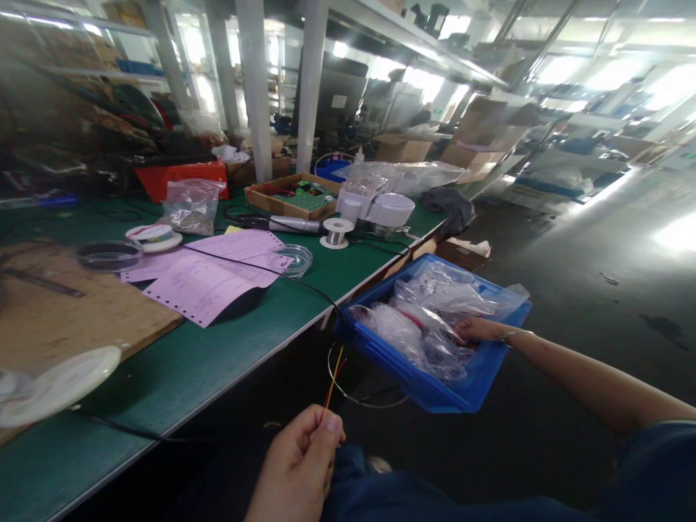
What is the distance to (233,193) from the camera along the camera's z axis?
575mm

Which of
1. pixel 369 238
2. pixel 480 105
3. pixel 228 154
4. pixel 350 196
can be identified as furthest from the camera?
pixel 480 105

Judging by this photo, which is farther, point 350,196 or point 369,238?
point 369,238

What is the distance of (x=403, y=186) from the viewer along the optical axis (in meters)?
0.69

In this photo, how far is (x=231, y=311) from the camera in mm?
295

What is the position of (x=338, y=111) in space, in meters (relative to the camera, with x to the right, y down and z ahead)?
(-0.044, -0.851, 0.964)

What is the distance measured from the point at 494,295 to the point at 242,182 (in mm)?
786

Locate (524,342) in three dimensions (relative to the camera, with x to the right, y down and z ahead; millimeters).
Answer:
(291, 180, 402)

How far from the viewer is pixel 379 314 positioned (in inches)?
19.55

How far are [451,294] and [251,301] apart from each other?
1.566 ft

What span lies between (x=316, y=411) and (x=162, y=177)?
584 mm

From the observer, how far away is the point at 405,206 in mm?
436

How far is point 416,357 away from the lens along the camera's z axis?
41.5cm

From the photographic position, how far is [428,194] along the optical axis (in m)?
0.69

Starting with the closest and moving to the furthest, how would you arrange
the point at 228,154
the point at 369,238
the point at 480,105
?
1. the point at 369,238
2. the point at 228,154
3. the point at 480,105

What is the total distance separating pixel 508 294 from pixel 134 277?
2.578 ft

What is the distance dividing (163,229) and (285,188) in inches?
13.02

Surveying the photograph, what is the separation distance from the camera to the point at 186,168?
17.34 inches

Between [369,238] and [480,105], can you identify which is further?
[480,105]

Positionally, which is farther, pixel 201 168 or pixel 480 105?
pixel 480 105

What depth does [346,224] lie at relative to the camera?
425 mm

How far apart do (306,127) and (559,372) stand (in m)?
0.80

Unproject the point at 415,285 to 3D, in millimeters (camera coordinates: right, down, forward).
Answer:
(178, 85, 617)
